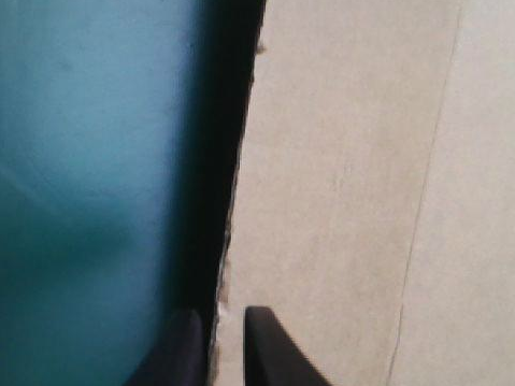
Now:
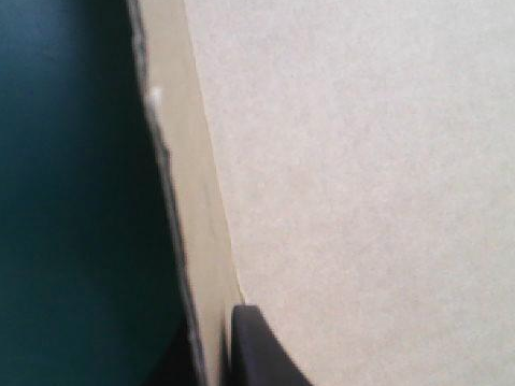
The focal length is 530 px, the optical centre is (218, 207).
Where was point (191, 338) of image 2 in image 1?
on the gripper
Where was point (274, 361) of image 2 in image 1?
on the gripper
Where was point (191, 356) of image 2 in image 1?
on the gripper
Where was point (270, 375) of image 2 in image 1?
on the gripper
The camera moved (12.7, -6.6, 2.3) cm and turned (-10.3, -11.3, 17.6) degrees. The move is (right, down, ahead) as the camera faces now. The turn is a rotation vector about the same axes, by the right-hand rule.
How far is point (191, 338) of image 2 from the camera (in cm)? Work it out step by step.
Match in image 1: it moves with the camera, so can't triangulate
Depth ≈ 10.0 cm
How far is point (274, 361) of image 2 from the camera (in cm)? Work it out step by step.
Match in image 1: it moves with the camera, so can't triangulate
Depth ≈ 9.1 cm
